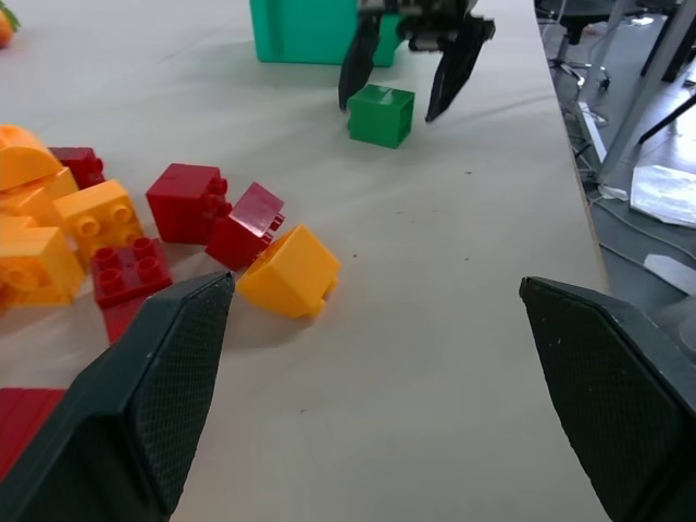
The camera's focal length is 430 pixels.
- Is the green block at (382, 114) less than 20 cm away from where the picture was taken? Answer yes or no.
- No
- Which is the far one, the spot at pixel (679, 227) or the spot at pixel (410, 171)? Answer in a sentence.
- The spot at pixel (679, 227) lies farther out.
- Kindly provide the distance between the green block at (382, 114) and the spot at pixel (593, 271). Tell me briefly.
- About 16.7 cm.
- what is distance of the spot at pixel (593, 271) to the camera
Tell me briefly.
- Close to 21.3 cm.
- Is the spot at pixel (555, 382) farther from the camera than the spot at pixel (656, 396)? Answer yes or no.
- Yes
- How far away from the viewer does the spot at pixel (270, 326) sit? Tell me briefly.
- Maybe 17.9 cm.
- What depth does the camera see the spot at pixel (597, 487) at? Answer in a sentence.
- Its depth is about 7.2 cm.
